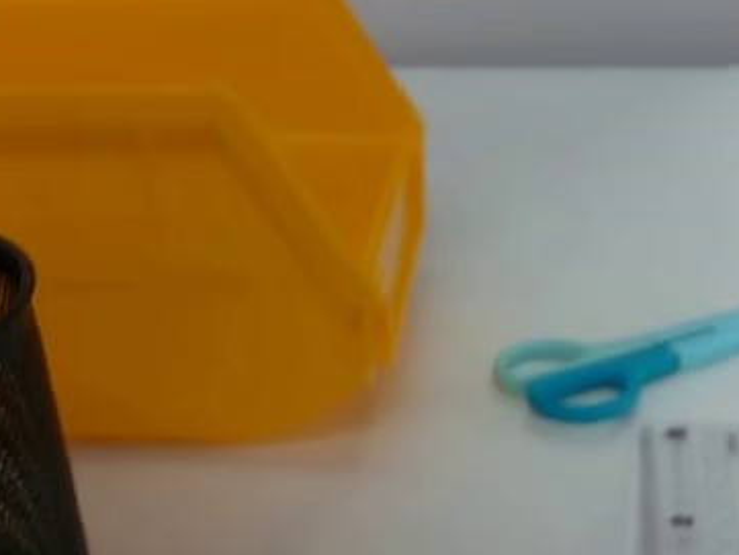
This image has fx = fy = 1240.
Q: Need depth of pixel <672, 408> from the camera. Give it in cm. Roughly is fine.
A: 39 cm
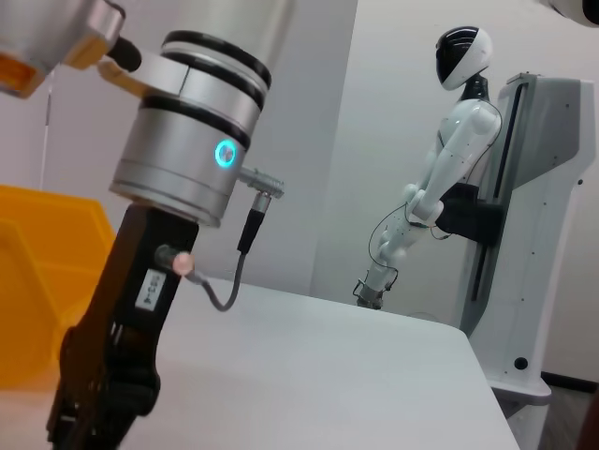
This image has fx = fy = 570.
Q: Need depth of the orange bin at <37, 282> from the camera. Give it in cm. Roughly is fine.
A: 36 cm
